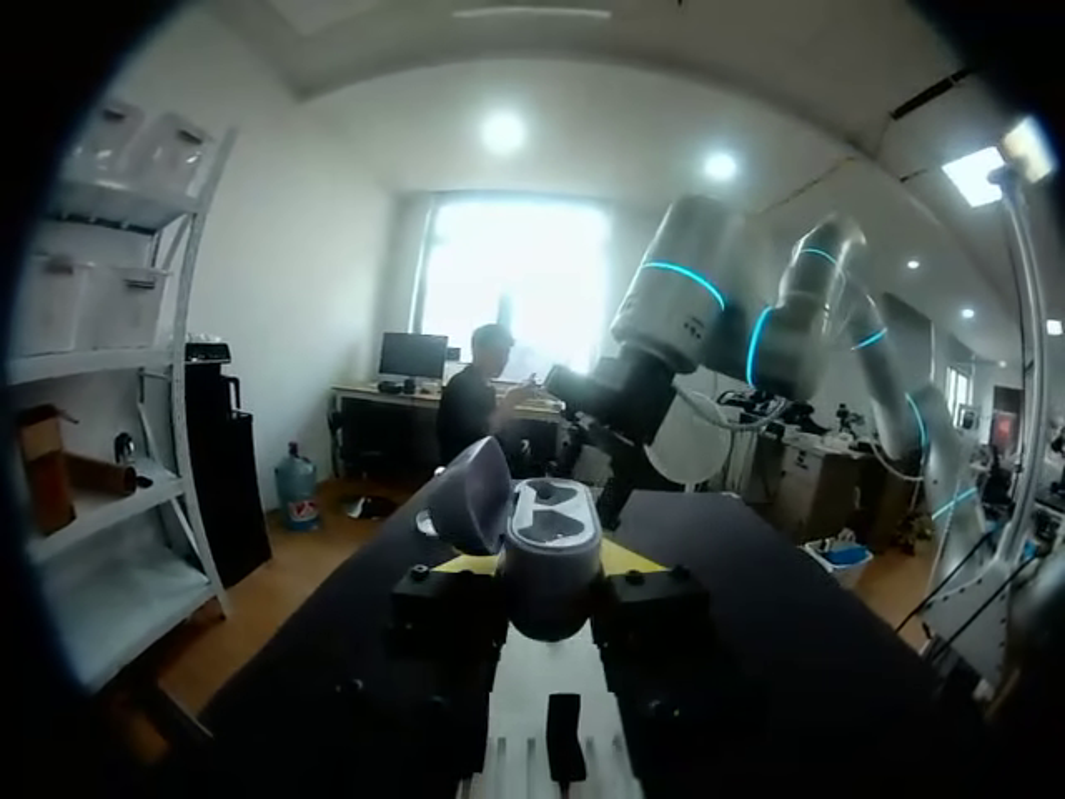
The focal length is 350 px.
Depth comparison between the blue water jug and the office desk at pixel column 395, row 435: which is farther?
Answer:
office desk
